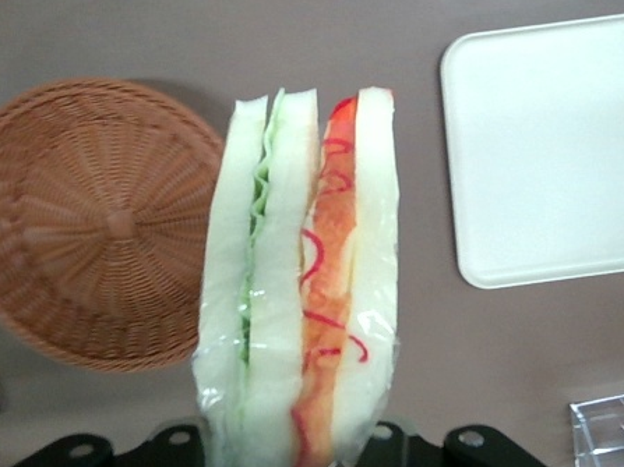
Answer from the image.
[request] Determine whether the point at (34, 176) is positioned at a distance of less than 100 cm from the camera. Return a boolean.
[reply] True
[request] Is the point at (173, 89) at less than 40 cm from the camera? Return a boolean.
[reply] False
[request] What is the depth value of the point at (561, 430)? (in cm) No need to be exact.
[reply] 63 cm.
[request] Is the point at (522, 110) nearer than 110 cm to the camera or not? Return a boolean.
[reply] True
